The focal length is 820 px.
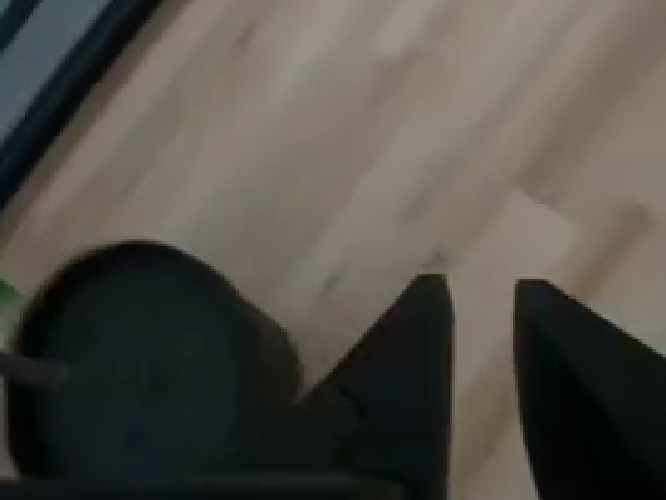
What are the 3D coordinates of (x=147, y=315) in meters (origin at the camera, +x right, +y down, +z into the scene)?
(-0.078, 0.027, 0.360)

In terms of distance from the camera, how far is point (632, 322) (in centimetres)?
37.2

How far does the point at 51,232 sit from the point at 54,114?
71 mm

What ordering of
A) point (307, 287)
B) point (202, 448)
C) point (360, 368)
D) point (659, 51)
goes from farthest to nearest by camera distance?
1. point (307, 287)
2. point (659, 51)
3. point (202, 448)
4. point (360, 368)

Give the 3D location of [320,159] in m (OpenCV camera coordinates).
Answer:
(-0.006, -0.050, 0.443)

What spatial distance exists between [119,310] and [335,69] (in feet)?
0.58

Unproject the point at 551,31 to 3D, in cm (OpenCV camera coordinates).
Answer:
(11.4, -11.4, 40.8)

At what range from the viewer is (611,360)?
0.08 m

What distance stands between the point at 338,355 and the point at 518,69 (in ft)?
0.57

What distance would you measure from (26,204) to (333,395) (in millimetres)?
474

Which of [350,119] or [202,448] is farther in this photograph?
[350,119]

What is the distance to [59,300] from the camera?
37.7 centimetres

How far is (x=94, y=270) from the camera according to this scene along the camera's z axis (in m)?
0.37

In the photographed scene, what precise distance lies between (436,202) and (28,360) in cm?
20.2

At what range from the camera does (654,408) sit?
6.8 centimetres

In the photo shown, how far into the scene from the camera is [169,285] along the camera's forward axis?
14.02 inches

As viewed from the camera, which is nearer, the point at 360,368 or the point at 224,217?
the point at 360,368

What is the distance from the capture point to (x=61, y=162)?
1.657 feet

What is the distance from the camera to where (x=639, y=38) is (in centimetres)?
39.0

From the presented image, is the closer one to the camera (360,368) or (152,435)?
(360,368)

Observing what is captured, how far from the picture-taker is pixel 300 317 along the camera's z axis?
43.3cm

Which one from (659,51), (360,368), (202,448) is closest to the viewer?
(360,368)

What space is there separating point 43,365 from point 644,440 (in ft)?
1.11
